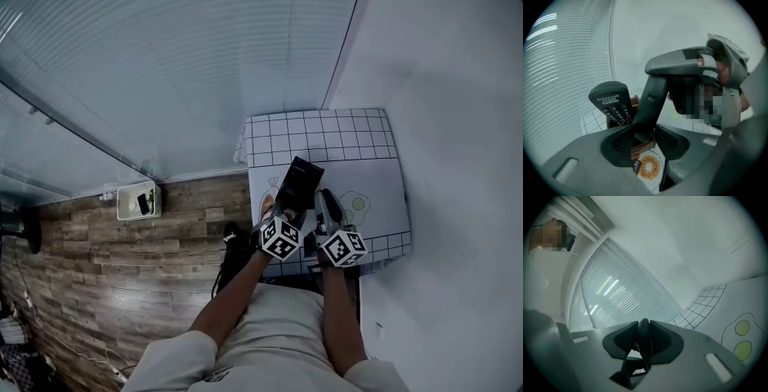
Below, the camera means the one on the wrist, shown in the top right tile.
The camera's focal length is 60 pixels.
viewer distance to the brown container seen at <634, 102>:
182 mm
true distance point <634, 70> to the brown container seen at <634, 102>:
500 mm
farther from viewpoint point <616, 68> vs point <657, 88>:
Point <616, 68>
